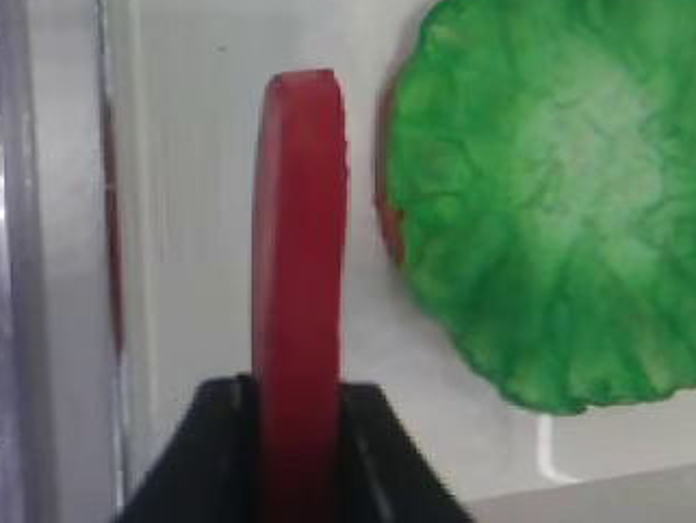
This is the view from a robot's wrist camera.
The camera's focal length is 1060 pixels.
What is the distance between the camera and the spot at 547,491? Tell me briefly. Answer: About 29.5 centimetres.
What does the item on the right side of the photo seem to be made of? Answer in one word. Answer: Plastic
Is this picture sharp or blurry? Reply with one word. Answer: Blurry
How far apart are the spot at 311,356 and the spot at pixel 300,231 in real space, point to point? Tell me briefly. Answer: Roughly 1.3 centimetres.
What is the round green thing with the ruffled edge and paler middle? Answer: It looks like a piece of toy lettuce.
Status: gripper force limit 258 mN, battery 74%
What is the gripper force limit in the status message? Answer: 258 mN
